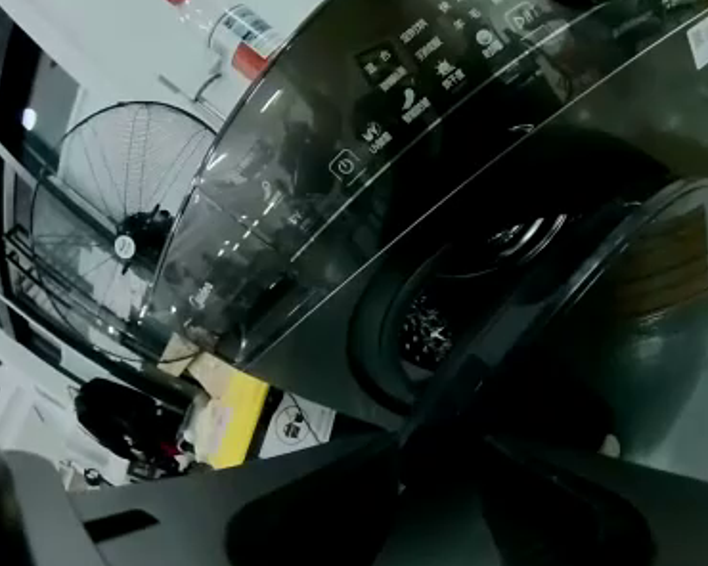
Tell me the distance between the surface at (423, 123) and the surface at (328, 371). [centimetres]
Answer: about 28.4 centimetres
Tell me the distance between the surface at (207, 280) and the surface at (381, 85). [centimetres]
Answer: about 21.7 centimetres
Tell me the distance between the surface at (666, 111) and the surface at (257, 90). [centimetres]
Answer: about 28.3 centimetres
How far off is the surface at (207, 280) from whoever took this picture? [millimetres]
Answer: about 268 millimetres
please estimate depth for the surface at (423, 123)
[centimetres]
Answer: about 15.6 centimetres
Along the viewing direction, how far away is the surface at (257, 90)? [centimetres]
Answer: about 16.1 centimetres
